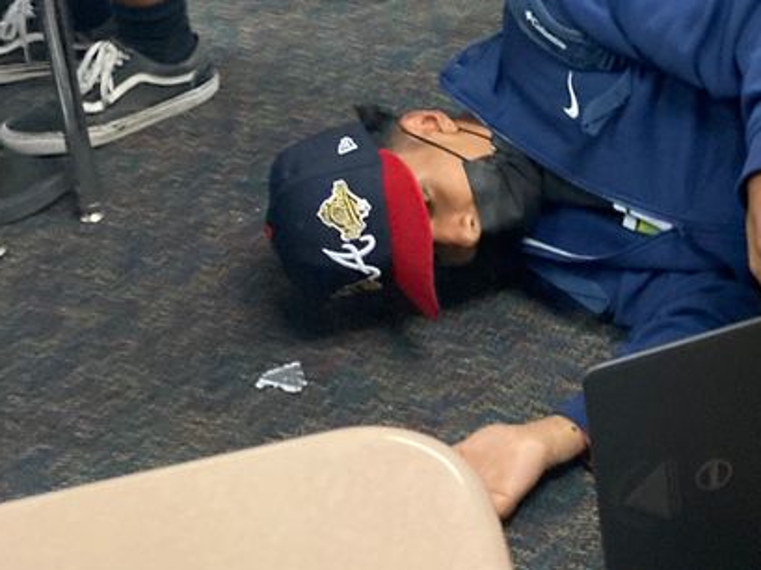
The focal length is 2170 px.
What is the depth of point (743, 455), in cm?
139.3
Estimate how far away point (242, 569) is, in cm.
88.5
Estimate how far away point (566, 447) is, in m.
1.54
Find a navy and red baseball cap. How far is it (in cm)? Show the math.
Location: (350, 218)
Endpoints: (287, 149), (436, 317)
Span in pixels = √((436 − 287)² + (317 − 149)²) = 225 px
True span ≈ 16.6 cm
Distance = focal length × true span / span in pixels = 2170 × 16.6 / 225 = 160.1 cm
